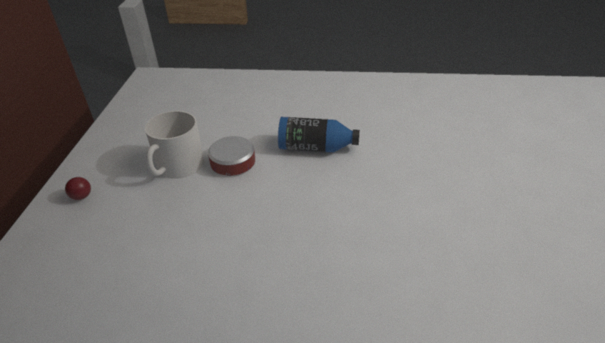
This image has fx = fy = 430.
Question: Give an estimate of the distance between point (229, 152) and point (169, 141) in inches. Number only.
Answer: 4.3

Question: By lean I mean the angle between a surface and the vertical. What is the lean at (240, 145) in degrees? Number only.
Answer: 90

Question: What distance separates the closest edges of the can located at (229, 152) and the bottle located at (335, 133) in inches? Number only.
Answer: 1.8

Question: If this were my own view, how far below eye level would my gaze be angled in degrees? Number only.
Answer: 40

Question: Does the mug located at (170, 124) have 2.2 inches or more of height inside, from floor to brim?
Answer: Yes

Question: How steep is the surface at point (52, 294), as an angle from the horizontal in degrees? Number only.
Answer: 0

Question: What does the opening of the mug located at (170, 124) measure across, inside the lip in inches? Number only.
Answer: 3.3

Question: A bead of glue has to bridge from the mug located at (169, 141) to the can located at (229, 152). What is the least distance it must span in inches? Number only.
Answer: 0.5

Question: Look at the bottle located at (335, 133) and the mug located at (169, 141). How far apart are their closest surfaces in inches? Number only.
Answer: 5.6

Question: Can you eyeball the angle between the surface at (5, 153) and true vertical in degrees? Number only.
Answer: 0

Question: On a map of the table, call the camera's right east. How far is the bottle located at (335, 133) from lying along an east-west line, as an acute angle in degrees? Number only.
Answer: 7

